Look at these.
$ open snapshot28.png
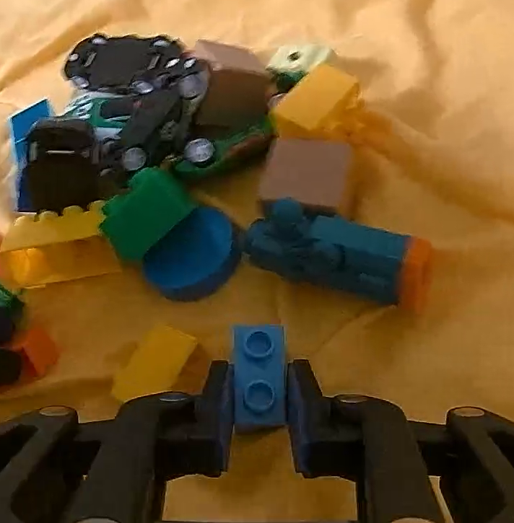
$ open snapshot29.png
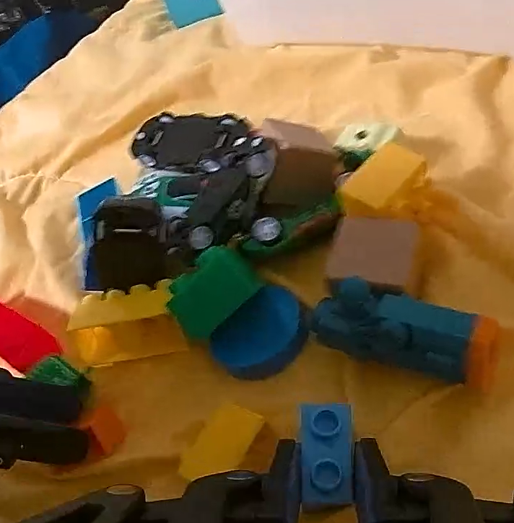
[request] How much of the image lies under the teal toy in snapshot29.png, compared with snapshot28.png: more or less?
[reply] less
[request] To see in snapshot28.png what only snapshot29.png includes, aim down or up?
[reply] up
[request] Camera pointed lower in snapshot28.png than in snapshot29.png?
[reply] yes
